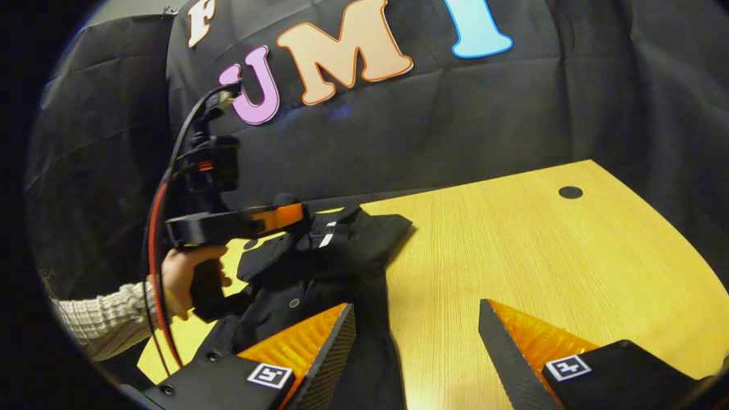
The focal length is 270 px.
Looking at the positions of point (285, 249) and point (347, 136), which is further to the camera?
point (347, 136)

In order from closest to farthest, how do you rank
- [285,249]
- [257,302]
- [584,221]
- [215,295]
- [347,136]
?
1. [215,295]
2. [584,221]
3. [257,302]
4. [285,249]
5. [347,136]

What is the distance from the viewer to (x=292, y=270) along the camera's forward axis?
1.491 feet

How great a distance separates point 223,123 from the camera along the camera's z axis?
917 mm

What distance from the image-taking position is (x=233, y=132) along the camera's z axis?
3.027 feet

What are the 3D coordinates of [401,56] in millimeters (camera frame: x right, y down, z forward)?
(80, -445, 602)

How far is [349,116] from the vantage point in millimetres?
740

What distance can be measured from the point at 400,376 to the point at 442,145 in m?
0.625

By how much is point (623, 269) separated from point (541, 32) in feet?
2.082

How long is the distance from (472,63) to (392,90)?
0.746ft

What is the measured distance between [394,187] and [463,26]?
565 millimetres

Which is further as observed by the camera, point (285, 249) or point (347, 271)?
point (285, 249)

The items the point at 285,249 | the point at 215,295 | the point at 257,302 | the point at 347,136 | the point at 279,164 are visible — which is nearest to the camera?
the point at 215,295

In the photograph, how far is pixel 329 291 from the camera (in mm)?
414

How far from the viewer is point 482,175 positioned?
0.682m

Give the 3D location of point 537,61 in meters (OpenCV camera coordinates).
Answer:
(0.403, -0.415, 0.469)

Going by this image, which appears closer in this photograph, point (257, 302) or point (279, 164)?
point (257, 302)

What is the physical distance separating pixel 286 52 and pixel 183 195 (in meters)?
0.702

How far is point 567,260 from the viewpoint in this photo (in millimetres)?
287

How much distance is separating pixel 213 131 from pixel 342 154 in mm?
619

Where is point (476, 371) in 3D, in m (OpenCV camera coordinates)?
(0.108, 0.198, 0.209)

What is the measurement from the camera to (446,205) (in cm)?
55.4

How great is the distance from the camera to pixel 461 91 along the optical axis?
59.2 centimetres
